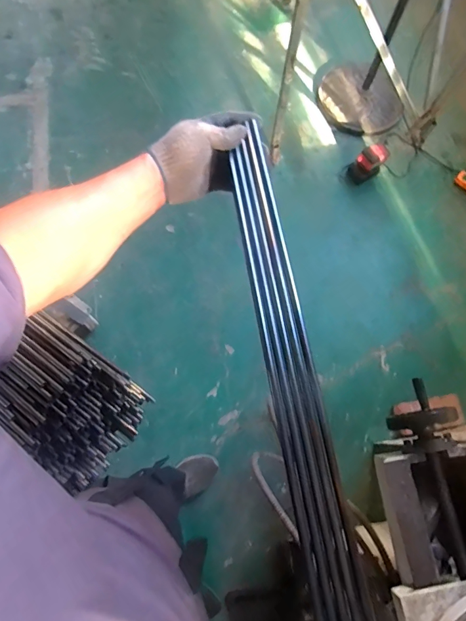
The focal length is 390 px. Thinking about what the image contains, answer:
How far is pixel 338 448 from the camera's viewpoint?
1.470m

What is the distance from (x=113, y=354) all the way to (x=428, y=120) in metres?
1.615

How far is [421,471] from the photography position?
3.033 feet

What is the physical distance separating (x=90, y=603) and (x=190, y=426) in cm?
126.1

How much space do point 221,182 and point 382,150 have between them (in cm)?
131.8

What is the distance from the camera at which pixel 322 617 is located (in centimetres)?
36.6

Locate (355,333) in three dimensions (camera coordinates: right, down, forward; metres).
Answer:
(0.488, 0.093, 1.538)

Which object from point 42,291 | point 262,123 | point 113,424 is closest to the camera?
point 42,291

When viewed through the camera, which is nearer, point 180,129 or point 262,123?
point 180,129

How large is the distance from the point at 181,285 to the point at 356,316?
2.342ft

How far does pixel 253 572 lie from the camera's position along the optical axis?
1.332 metres

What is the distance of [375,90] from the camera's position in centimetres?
176.6

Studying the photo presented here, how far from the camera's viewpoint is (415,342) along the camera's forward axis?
149.3 cm

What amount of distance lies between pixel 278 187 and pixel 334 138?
327mm

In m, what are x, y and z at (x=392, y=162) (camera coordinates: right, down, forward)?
(0.737, -0.682, 1.777)

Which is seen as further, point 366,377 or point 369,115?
point 369,115

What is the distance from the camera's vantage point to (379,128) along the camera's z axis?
176.9 cm

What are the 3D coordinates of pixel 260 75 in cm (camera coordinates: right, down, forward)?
(13.3, -112.1, 184.3)

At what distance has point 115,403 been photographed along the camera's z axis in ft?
2.710

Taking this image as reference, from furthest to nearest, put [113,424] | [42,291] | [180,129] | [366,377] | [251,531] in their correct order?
[366,377] → [251,531] → [113,424] → [180,129] → [42,291]

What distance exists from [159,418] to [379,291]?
990mm

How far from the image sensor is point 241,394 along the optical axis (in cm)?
146.4

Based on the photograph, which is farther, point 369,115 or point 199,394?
point 369,115
